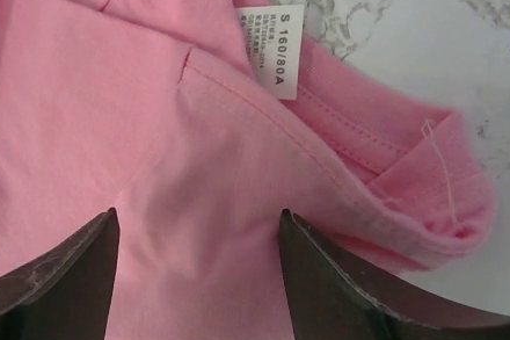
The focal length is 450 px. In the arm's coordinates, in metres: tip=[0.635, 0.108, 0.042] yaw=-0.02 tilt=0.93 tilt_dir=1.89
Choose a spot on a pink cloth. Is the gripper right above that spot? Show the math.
Pink cloth: at (59, 77)
Spot straight below the gripper: (203, 221)
Offset right in the image ≈ -0.068 m
Offset up in the image ≈ 0.055 m
Image right, in the arm's axes = (cos(yaw), sin(yaw)) = (cos(-0.02), sin(-0.02)) = (1.000, -0.020)
Image up, in the arm's axes = (-sin(yaw), cos(yaw)) = (0.020, 1.000)
Move = offset right × image right + offset up × image up = -0.068 × (1.000, -0.020) + 0.055 × (0.020, 1.000) = (-0.067, 0.056) m
New position = tip + move = (0.635, 0.108) + (-0.067, 0.056) = (0.568, 0.164) m
Distance to move = √((-0.067)² + 0.056²) = 0.087 m
Lined up (within 0.02 m)? 0.087 ≥ 0.02, so no
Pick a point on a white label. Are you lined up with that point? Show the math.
White label: at (272, 28)
Spot straight below the gripper: (203, 221)
Offset right in the image ≈ 0.021 m
Offset up in the image ≈ 0.066 m
Image right, in the arm's axes = (cos(yaw), sin(yaw)) = (cos(-0.02), sin(-0.02)) = (1.000, -0.020)
Image up, in the arm's axes = (-sin(yaw), cos(yaw)) = (0.020, 1.000)
Move = offset right × image right + offset up × image up = 0.021 × (1.000, -0.020) + 0.066 × (0.020, 1.000) = (0.022, 0.066) m
New position = tip + move = (0.635, 0.108) + (0.022, 0.066) = (0.657, 0.174) m
Distance to move = √(0.022² + 0.066²) = 0.070 m
Lined up (within 0.02 m)? 0.070 ≥ 0.02, so no
